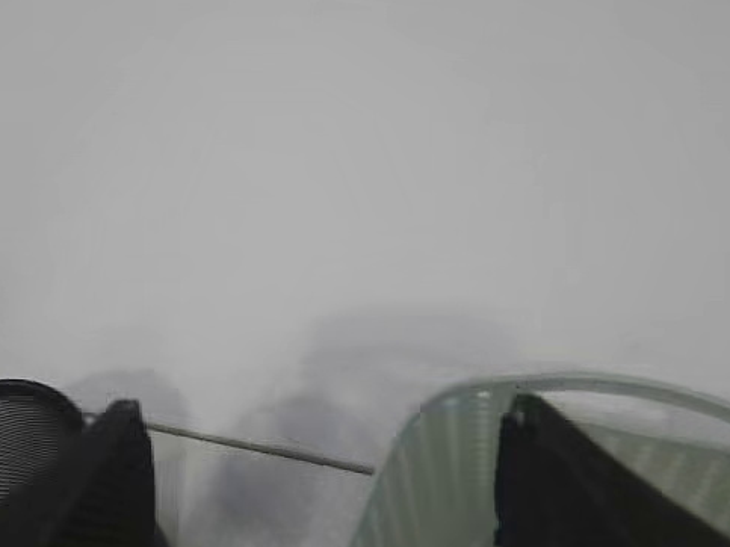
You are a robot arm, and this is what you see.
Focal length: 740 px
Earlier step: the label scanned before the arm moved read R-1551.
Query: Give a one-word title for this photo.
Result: Containers
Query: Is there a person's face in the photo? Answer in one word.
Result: No
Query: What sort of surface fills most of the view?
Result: A plain, pale grey-white surface
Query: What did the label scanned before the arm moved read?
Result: R-1551
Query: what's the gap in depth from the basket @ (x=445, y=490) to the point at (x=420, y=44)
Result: 280 millimetres
